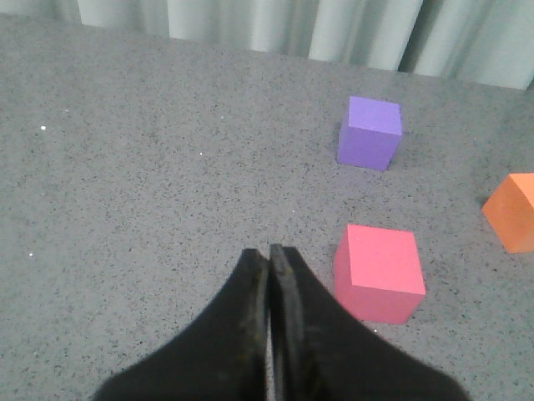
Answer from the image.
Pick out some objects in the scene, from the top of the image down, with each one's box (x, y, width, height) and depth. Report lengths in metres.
- purple cube: [338, 96, 64, 74]; 0.465 m
- orange cube: [482, 173, 52, 80]; 0.434 m
- pink cube: [334, 225, 92, 99]; 0.334 m

